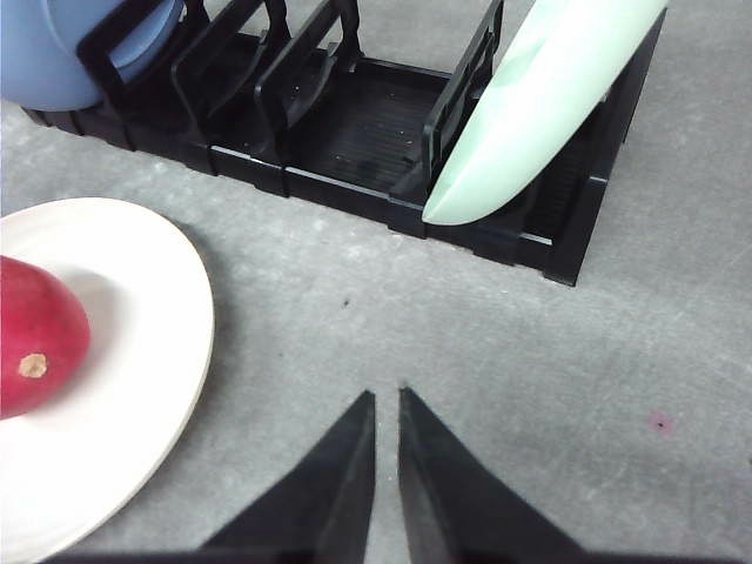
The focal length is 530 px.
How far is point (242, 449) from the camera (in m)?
0.25
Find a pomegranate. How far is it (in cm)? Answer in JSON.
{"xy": [45, 323], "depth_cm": 24.2}
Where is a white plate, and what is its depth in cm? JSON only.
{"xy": [82, 452], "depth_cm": 25.5}
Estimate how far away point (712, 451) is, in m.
0.23
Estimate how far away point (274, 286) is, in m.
0.29
